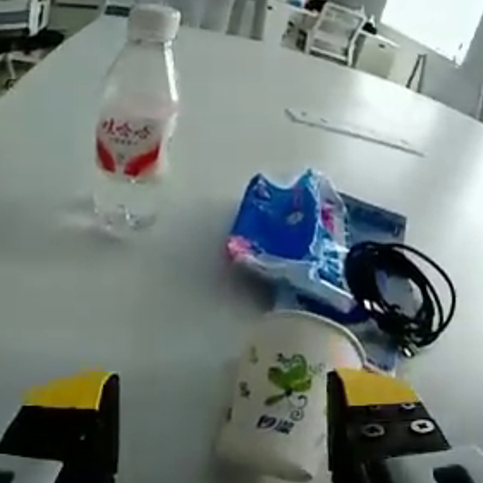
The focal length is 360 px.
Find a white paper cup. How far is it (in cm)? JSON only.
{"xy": [275, 427], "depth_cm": 14.5}
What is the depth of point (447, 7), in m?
2.766
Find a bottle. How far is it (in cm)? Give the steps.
Position in the image: (138, 109)
Endpoints: (100, 111), (175, 125)
Size in pixels = sqrt((175 - 100)^2 + (125 - 111)^2) = 76 px
Real size: about 4.9 cm
Distance = focal length * real size / size in pixels = 360 * 4.9 / 76 = 23.2 cm
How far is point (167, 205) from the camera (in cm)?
32.9
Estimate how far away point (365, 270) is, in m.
0.291
